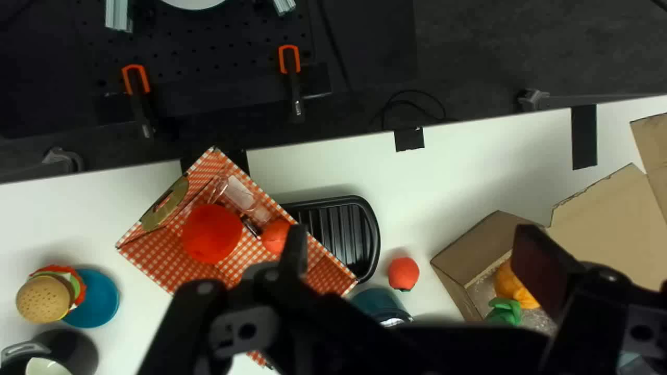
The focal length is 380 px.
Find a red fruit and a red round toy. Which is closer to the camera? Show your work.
Red fruit: pixel (214, 227), depth ≈ 50.4 cm
Red round toy: pixel (404, 269), depth ≈ 63.4 cm
Comparison: 50.4 < 63.4
Closer: red fruit
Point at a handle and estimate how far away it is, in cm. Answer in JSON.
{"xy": [28, 347], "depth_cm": 55.3}
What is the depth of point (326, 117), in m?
1.38
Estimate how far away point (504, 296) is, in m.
0.63
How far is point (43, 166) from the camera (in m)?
1.26
